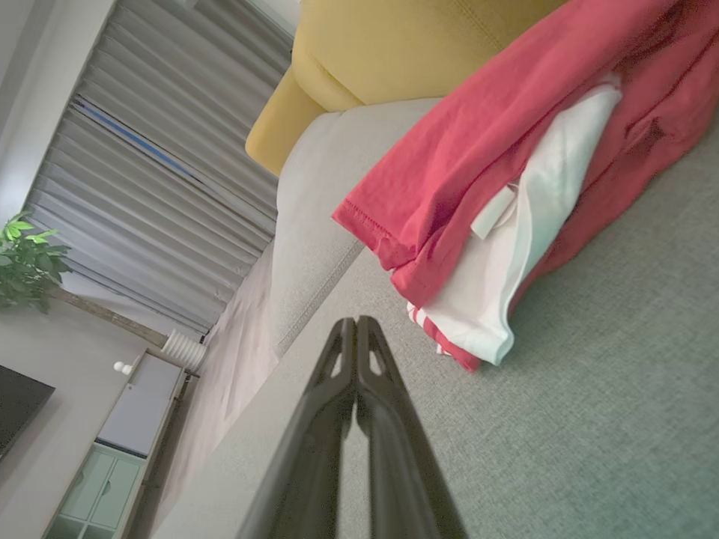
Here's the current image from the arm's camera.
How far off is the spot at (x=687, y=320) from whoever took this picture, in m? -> Depth: 0.128 metres.
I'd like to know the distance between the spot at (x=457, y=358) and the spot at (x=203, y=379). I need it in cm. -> roughly 309.7 centimetres
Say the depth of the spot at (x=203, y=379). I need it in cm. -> About 286.8 centimetres.
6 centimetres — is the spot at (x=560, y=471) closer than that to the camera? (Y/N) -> N
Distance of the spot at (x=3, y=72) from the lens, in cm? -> 262.5 centimetres or so.
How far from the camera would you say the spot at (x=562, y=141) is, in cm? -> It's 16.8 centimetres away.
